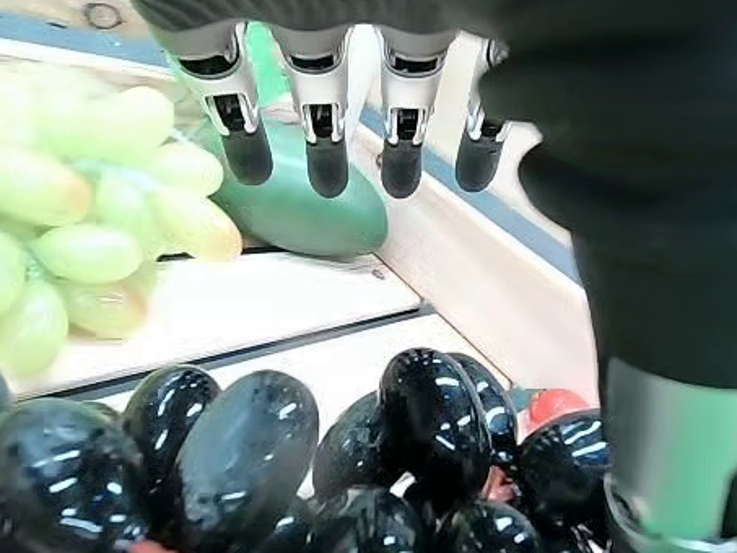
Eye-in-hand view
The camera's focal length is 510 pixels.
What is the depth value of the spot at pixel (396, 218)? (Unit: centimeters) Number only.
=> 42.2
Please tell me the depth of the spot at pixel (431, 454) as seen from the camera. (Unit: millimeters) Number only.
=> 86
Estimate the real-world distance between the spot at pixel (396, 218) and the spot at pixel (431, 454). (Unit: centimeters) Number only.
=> 34.5
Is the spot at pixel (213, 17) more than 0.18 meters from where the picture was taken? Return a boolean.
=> false
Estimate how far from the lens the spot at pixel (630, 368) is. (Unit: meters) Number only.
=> 0.065
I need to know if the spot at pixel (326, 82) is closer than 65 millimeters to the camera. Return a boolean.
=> false
